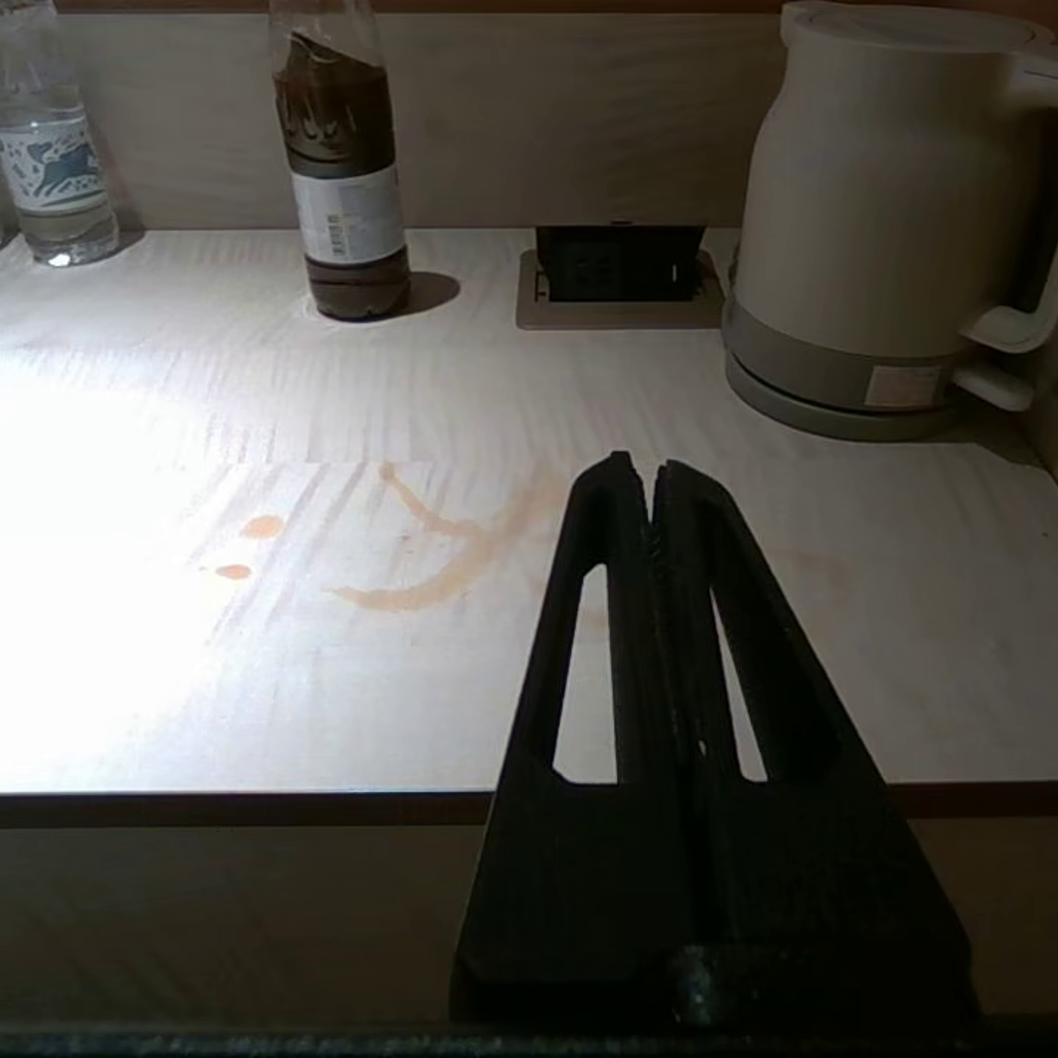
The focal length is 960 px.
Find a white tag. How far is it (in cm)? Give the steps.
Pixel: (351, 229)
Edges: (300, 220), (401, 212)
Span in the image = sqrt((401 - 300)**2 + (220 - 212)**2) = 101 px
Actual span ~ 6.0 cm
Depth = focal length * actual span / span in the image = 960 * 6.0 / 101 = 57.0 cm
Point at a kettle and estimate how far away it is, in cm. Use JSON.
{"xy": [894, 178], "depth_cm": 42.1}
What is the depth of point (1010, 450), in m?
0.491
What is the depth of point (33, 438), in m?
0.497
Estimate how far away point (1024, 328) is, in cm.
43.5
